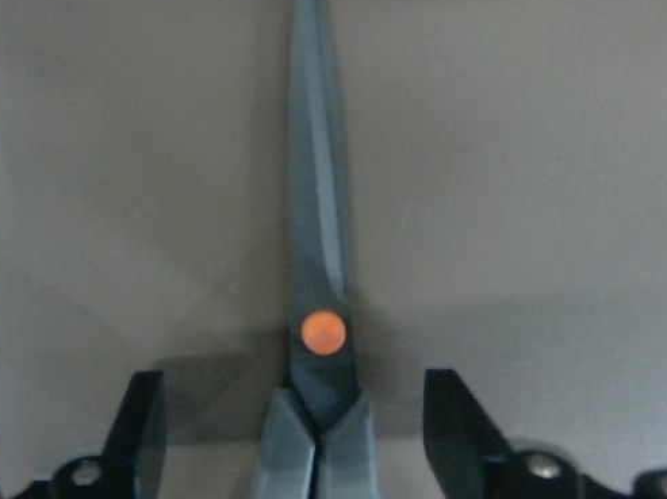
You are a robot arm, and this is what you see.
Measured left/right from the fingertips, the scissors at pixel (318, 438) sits 0.2 inches to the right.
